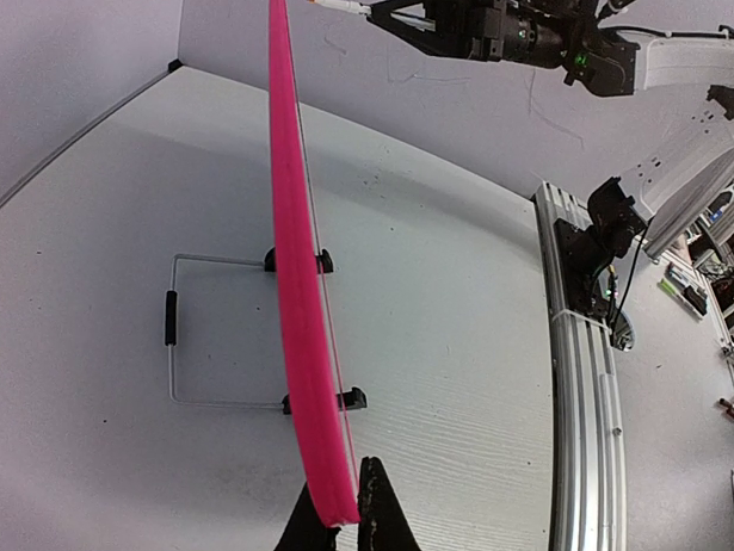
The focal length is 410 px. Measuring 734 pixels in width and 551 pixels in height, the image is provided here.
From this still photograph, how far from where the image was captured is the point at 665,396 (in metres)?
0.495

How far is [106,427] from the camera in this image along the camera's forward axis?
273 millimetres

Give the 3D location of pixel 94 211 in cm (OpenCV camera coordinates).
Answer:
(-31.3, -7.2, 39.2)

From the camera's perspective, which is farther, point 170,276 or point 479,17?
point 170,276

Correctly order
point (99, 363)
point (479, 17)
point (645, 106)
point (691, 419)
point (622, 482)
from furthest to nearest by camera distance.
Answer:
point (645, 106), point (691, 419), point (622, 482), point (99, 363), point (479, 17)

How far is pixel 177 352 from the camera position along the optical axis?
1.102ft

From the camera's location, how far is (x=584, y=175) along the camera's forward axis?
67.8cm

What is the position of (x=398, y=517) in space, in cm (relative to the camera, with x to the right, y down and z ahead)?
(0.6, 4.7, 6.9)

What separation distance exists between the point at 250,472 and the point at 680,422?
610 millimetres

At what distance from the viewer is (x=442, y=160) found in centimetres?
68.3

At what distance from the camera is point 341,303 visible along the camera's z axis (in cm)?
43.0

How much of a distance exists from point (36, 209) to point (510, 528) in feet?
2.034

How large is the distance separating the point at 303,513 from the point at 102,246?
0.412 m

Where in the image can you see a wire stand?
[171, 335]

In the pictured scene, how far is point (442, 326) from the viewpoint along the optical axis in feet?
1.488

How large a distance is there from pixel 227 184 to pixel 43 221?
23.6 cm

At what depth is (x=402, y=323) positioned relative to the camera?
43.9cm

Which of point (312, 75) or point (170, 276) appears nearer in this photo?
point (170, 276)
